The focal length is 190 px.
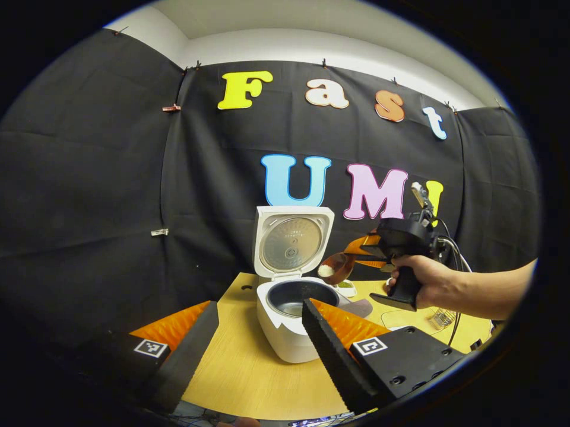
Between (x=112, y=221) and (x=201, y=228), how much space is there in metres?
0.454

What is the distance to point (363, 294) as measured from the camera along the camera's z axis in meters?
0.710

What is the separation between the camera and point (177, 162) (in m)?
0.823

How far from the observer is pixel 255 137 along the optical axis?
0.853 m

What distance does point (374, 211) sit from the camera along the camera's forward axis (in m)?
0.902

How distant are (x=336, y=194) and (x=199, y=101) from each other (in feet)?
3.048

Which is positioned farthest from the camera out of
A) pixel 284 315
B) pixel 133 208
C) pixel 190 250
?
pixel 190 250

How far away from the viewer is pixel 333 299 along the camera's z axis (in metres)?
0.487

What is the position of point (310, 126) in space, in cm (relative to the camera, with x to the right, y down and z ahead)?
(14.1, -49.0, 85.6)

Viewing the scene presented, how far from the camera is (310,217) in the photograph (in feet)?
1.776

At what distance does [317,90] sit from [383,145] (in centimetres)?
48.3

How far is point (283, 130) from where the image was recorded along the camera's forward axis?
85.3cm

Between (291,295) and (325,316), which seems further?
(291,295)

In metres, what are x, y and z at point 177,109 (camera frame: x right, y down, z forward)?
(-0.552, -0.655, 0.761)

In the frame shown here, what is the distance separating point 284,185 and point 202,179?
1.321 ft

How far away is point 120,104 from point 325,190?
3.423 ft

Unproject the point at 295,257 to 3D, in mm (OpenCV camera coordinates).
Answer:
(35, 156, 586)

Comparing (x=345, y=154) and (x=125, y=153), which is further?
(x=345, y=154)

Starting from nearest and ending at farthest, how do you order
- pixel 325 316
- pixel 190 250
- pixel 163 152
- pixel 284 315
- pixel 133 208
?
pixel 325 316, pixel 284 315, pixel 133 208, pixel 163 152, pixel 190 250

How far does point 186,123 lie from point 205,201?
0.502 m

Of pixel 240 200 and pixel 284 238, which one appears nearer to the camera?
pixel 284 238

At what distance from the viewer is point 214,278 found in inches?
37.22

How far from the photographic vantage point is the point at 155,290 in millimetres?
714
